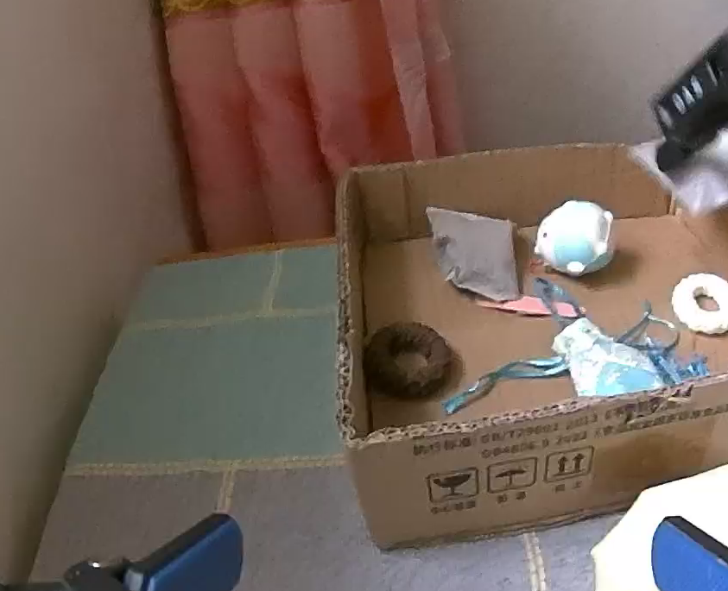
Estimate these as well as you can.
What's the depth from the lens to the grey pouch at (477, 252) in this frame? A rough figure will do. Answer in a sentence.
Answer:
The grey pouch at (477, 252) appears at a camera distance of 0.40 m.
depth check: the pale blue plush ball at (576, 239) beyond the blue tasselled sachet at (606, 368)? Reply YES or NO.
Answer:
YES
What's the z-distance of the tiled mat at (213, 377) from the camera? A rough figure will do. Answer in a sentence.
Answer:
From the look of it, the tiled mat at (213, 377) is 0.39 m from the camera.
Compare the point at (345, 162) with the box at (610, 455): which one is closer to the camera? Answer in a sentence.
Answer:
Out of the point at (345, 162) and the box at (610, 455), closest to the camera is the box at (610, 455).
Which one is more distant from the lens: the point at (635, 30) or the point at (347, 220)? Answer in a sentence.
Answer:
In this photo, of the point at (635, 30) and the point at (347, 220), the more distant one is the point at (635, 30).
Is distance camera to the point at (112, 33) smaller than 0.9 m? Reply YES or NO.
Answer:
YES
